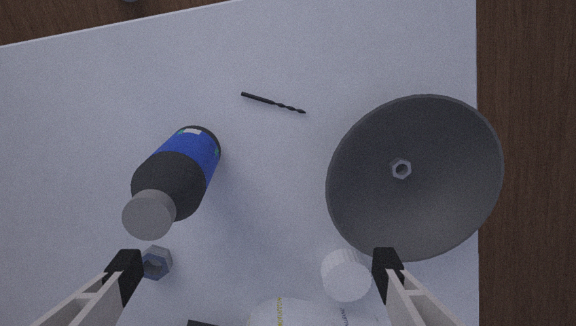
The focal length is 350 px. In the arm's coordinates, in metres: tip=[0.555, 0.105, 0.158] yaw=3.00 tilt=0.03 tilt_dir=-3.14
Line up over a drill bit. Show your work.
Drill bit: at (270, 102)
Spot straight below the gripper: (264, 131)
Gap right in the image ≈ 0.007 m
Gap up in the image ≈ 0.030 m
Image right, in the arm's axes = (cos(yaw), sin(yaw)) = (cos(3.00), sin(3.00)) = (-0.990, 0.141)
Image up, in the arm's axes = (-sin(yaw), cos(yaw)) = (-0.141, -0.990)
Move = gap right * image right + gap up * image up = 0.007 * (-0.990, 0.141) + 0.030 * (-0.141, -0.990) = (-0.011, -0.029) m
New position = tip + move = (0.555, 0.105) + (-0.011, -0.029) = (0.544, 0.076) m
Length of the move = sqrt((-0.011)^2 + (-0.029)^2) = 0.031 m
Lined up to begin with (within 0.02 m)? 0.031 >= 0.02, so no
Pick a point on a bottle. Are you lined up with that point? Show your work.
Bottle: at (171, 183)
Spot straight below the gripper: (264, 131)
Gap right in the image ≈ -0.061 m
Gap up in the image ≈ -0.005 m
Image right, in the arm's axes = (cos(yaw), sin(yaw)) = (cos(3.00), sin(3.00)) = (-0.990, 0.141)
Image up, in the arm's axes = (-sin(yaw), cos(yaw)) = (-0.141, -0.990)
Move = gap right * image right + gap up * image up = -0.061 * (-0.990, 0.141) + (-0.005) * (-0.141, -0.990) = (0.061, -0.004) m
New position = tip + move = (0.555, 0.105) + (0.061, -0.004) = (0.616, 0.101) m
Length of the move = sqrt(0.061^2 + (-0.004)^2) = 0.061 m
Lined up (within 0.02 m)? 0.061 >= 0.02, so no
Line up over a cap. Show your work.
Cap: at (346, 275)
Spot straight below the gripper: (264, 131)
Gap right in the image ≈ 0.086 m
Gap up in the image ≈ -0.156 m
Image right, in the arm's axes = (cos(yaw), sin(yaw)) = (cos(3.00), sin(3.00)) = (-0.990, 0.141)
Image up, in the arm's axes = (-sin(yaw), cos(yaw)) = (-0.141, -0.990)
Move = gap right * image right + gap up * image up = 0.086 * (-0.990, 0.141) + (-0.156) * (-0.141, -0.990) = (-0.063, 0.167) m
New position = tip + move = (0.555, 0.105) + (-0.063, 0.167) = (0.492, 0.272) m
Length of the move = sqrt((-0.063)^2 + 0.167^2) = 0.178 m
Lined up to begin with (within 0.02 m)? 0.178 >= 0.02, so no
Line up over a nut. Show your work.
Nut: at (403, 172)
Spot straight below the gripper: (264, 131)
Gap right in the image ≈ 0.145 m
Gap up in the image ≈ -0.043 m
Image right, in the arm's axes = (cos(yaw), sin(yaw)) = (cos(3.00), sin(3.00)) = (-0.990, 0.141)
Image up, in the arm's axes = (-sin(yaw), cos(yaw)) = (-0.141, -0.990)
Move = gap right * image right + gap up * image up = 0.145 * (-0.990, 0.141) + (-0.043) * (-0.141, -0.990) = (-0.137, 0.063) m
New position = tip + move = (0.555, 0.105) + (-0.137, 0.063) = (0.418, 0.168) m
Length of the move = sqrt((-0.137)^2 + 0.063^2) = 0.151 m
Lined up to begin with (within 0.02 m)? 0.151 >= 0.02, so no
